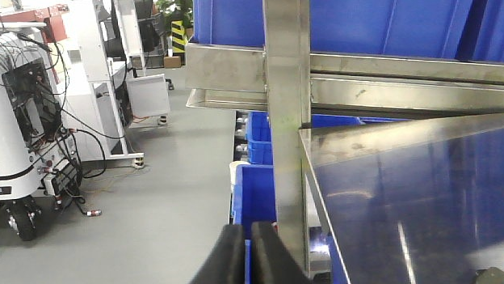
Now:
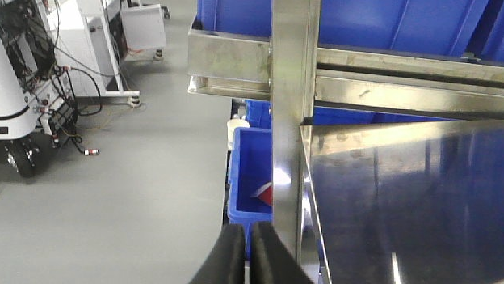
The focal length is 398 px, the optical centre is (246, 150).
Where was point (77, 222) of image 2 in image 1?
[76, 282]
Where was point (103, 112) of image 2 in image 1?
[107, 174]
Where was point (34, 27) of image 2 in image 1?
[43, 91]
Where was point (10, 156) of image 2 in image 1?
[11, 219]
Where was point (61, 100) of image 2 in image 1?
[66, 162]
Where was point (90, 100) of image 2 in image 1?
[95, 164]
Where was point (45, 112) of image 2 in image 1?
[49, 172]
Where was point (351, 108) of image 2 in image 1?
[349, 113]
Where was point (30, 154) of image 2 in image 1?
[32, 215]
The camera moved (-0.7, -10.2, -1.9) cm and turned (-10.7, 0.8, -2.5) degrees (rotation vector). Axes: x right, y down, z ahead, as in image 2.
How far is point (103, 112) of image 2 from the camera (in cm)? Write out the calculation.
Same point in image 1: (107, 174)
Lens distortion: small
Without the rotation = (107, 174) rotated by (10.7, -0.8, 2.5) degrees = (100, 93)
Disparity in y = 93 - 112 = -19 px
Pixels from centre = 93 - 150 = -57 px
Depth = (focal length × move down - pixels from centre × move ahead) / disparity = (398 × (-10.2) - (-57) × (-1.9)) / (-19) = (-4059.6 - 108.3) / (-19) = -4167.9 / (-19) = 219.4 cm
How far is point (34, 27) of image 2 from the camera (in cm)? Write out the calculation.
Same point in image 1: (43, 91)
Lens distortion: small
Without the rotation = (43, 91) rotated by (10.7, -0.8, 2.5) degrees = (30, 2)
Disparity in y = 2 - 27 = -25 px
Pixels from centre = 2 - 150 = -148 px
Depth = (focal length × move down - pixels from centre × move ahead) / disparity = (398 × (-10.2) - (-148) × (-1.9)) / (-25) = (-4059.6 - 281.2) / (-25) = -4340.8 / (-25) = 173.6 cm
